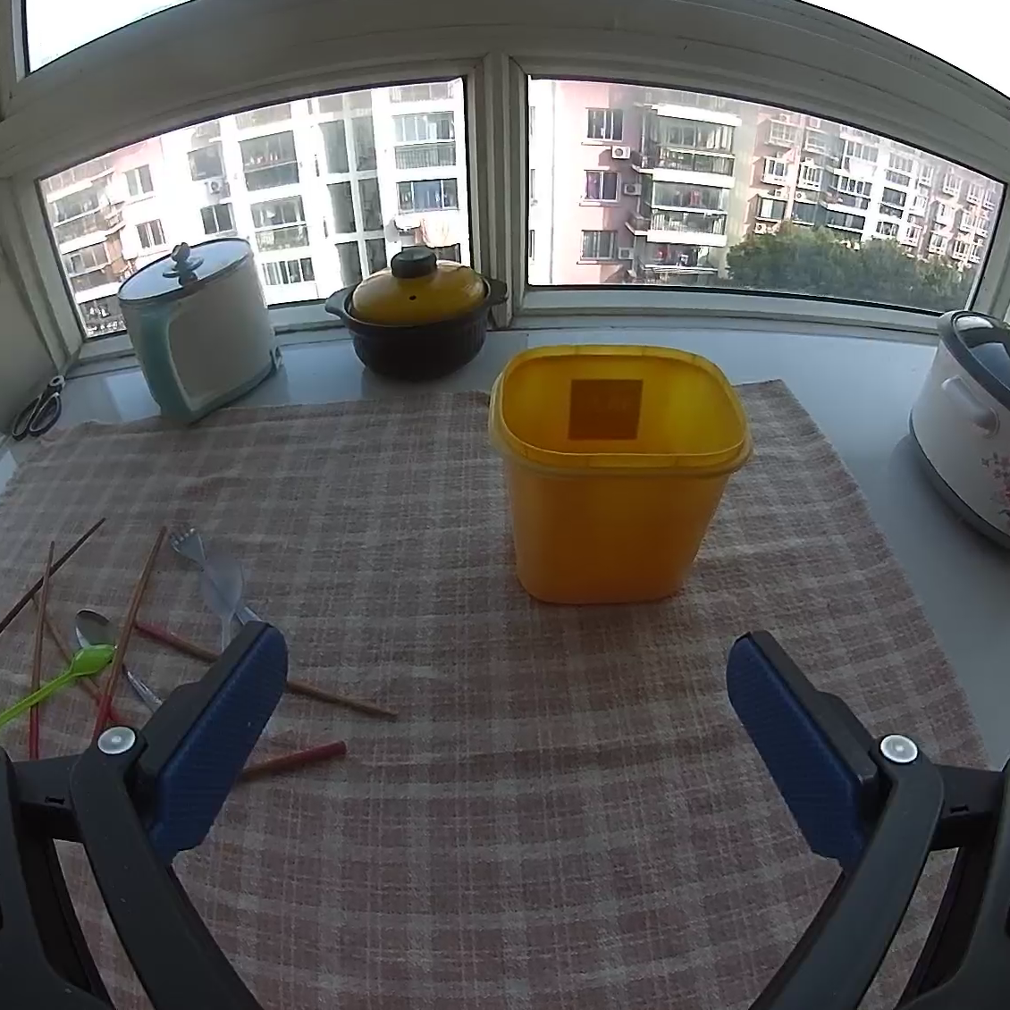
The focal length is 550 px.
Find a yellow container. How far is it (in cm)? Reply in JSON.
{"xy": [614, 532], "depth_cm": 30.8}
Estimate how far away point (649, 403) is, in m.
0.37
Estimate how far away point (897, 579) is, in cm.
35.9
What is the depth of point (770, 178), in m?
0.60
